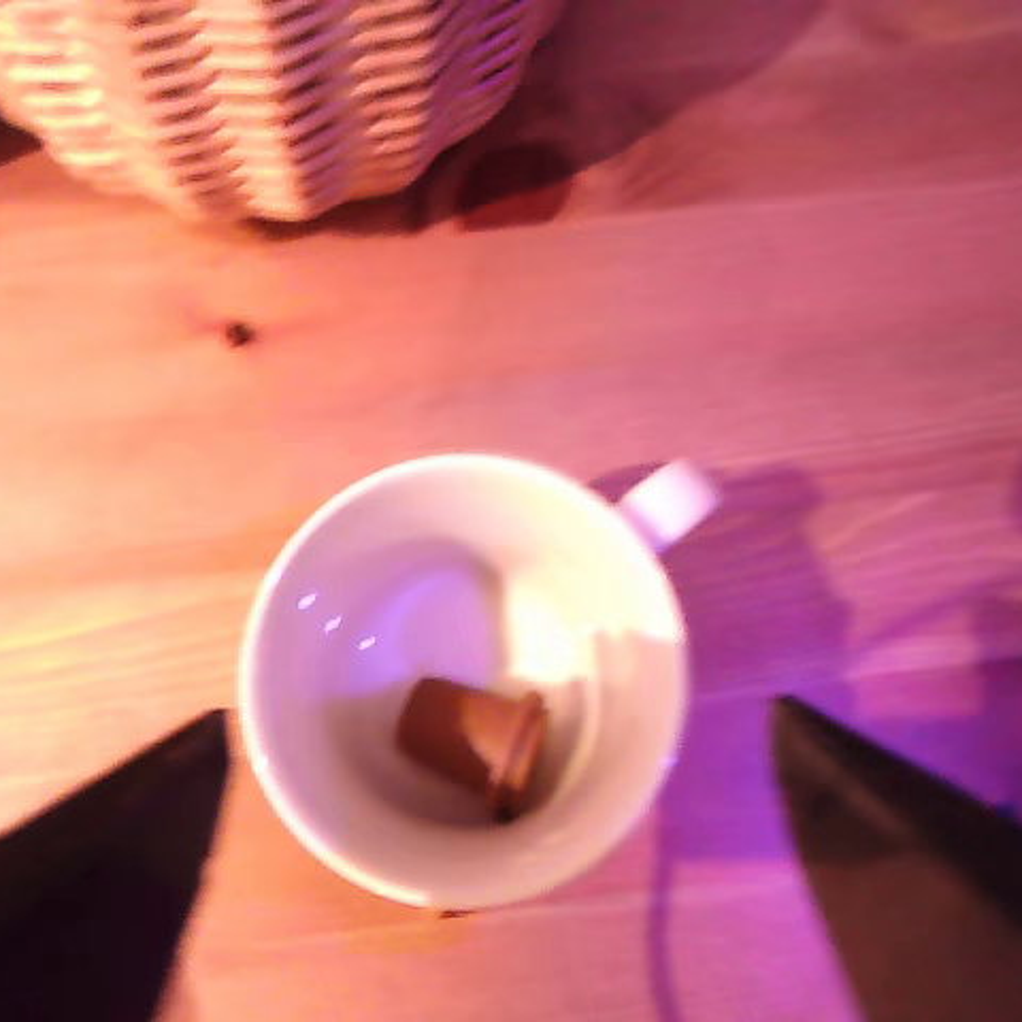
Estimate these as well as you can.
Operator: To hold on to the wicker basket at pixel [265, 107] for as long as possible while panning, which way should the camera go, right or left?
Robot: left
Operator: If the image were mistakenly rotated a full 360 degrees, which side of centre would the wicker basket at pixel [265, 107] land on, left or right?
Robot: left
